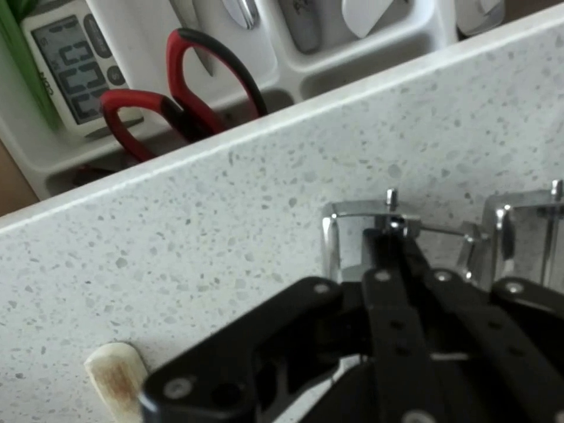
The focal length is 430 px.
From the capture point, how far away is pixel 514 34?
142mm

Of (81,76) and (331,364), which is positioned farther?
(81,76)

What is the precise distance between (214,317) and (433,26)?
198 millimetres

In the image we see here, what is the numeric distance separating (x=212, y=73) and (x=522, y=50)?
0.212 metres

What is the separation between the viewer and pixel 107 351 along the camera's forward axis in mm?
200

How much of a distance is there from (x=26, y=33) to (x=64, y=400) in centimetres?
22.9

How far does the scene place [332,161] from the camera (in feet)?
0.531

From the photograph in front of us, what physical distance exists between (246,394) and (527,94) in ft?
0.444

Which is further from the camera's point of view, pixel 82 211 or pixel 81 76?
pixel 81 76

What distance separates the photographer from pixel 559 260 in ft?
0.559

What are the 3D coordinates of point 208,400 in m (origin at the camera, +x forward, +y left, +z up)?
(0.084, 0.014, -0.037)

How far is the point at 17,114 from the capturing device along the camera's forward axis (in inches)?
11.80

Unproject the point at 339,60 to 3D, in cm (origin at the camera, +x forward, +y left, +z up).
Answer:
(25.6, -3.4, 9.0)

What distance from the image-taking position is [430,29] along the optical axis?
9.59 inches

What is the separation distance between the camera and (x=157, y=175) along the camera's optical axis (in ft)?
0.559

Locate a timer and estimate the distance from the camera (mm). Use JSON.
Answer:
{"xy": [74, 65], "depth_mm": 299}

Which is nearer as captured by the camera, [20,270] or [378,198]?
[378,198]

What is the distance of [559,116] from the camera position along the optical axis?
0.488 feet
